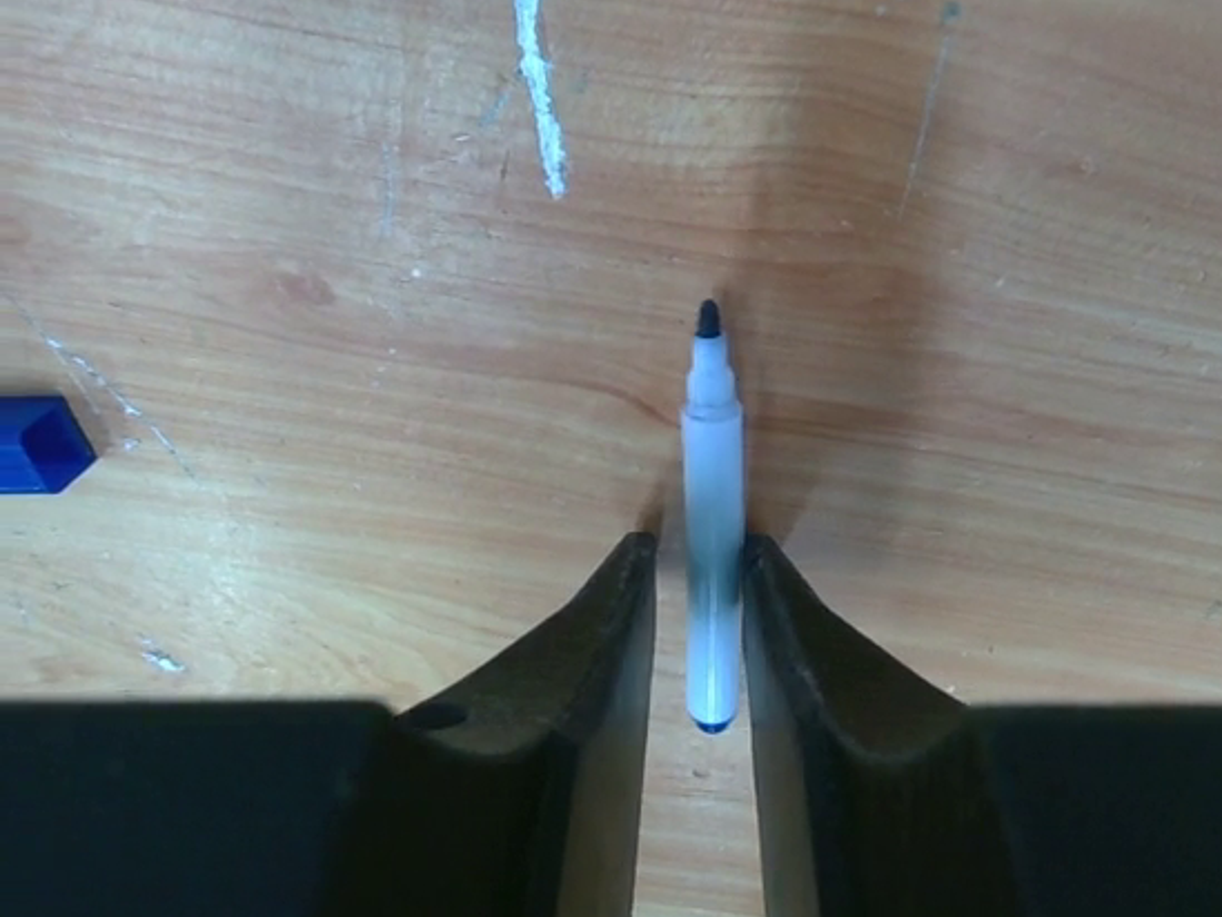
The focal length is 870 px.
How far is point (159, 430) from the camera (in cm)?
14.4
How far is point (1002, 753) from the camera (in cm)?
3.7
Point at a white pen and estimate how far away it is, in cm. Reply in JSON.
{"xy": [715, 492], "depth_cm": 13.5}
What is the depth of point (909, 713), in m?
0.075
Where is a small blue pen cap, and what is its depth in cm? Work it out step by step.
Location: (47, 452)
Edge pixels: (47, 397), (47, 492)
Apparent span = 492 - 397 = 95 px
Physical span ~ 1.6 cm
Depth = focal length * physical span / apparent span = 870 * 1.6 / 95 = 14.7 cm
